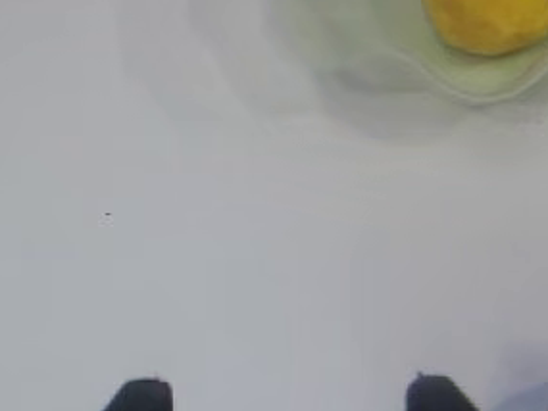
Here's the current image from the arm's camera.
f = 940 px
Can you tell how far point (304, 33) is from the camera? Round it.
Answer: Approx. 0.42 m.
How far is point (154, 342) located from point (256, 173)? Round it.
Answer: Approx. 0.09 m.
how far away is point (256, 173) from the camera in this shot
Round it.
Answer: Approx. 0.42 m.
What's the z-distance of point (239, 169) from the camera? Round it.
Answer: Approx. 0.42 m.
